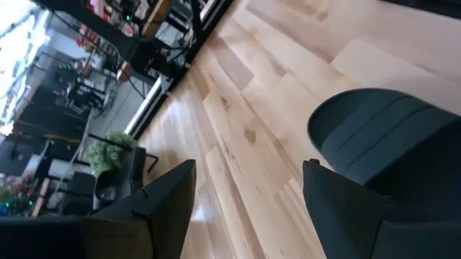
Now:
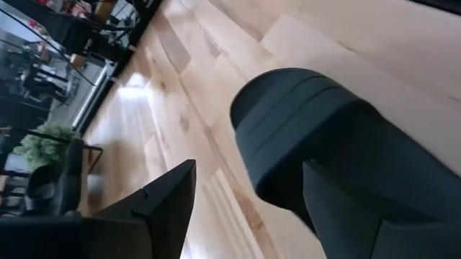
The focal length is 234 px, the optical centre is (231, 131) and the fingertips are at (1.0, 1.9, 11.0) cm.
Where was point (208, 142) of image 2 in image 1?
[278, 154]
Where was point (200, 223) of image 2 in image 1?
[274, 228]
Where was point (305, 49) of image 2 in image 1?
[381, 71]
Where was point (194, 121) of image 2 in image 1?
[261, 134]
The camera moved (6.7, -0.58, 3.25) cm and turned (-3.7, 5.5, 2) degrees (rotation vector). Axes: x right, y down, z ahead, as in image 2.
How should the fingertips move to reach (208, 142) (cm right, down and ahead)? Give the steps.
In image 1: (278, 154)
Lens distortion: small
Without the rotation = (278, 154) rotated by (3.7, -5.5, -2) degrees = (255, 137)
Disparity in x = 255 − 208 = 47 px
Pixels from centre = 255 − 231 = 24 px
Depth = (focal length × move right − pixels from centre × move ahead) ÷ disparity = (234 × 6.7 − 24 × 3.25) ÷ 47 = (1567.8 − 78) ÷ 47 = 1489.8 ÷ 47 = 31.7 cm
Right of the camera = (x − centre x) × depth ÷ focal length = (208 − 231) × 31.7 ÷ 234 = -3.1 cm
Down from the camera = (y − centre y) × depth ÷ focal length = (142 − 131) × 31.7 ÷ 234 = 1.5 cm
From the fingertips = (right, down, depth) − fingertips = (-3.1, 1.5, 31.7) − (1.0, 1.9, 11.0) = (-4.1, -0.4, 20.7) cm
Between the fingers? no
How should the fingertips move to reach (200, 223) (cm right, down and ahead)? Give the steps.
In image 1: (274, 228)
Lens distortion: small
Without the rotation = (274, 228) rotated by (3.7, -5.5, -2) degrees = (253, 208)
Disparity in x = 253 − 200 = 53 px
Pixels from centre = 253 − 231 = 22 px
Depth = (focal length × move right − pixels from centre × move ahead) ÷ disparity = (234 × 6.7 − 22 × 3.25) ÷ 53 = (1567.8 − 71.5) ÷ 53 = 1496.3 ÷ 53 = 28.2 cm
Right of the camera = (x − centre x) × depth ÷ focal length = (200 − 231) × 28.2 ÷ 234 = -3.7 cm
Down from the camera = (y − centre y) × depth ÷ focal length = (223 − 131) × 28.2 ÷ 234 = 11.1 cm
From the fingertips = (right, down, depth) − fingertips = (-3.7, 11.1, 28.2) − (1.0, 1.9, 11.0) = (-4.7, 9.2, 17.2) cm
Between the fingers? no
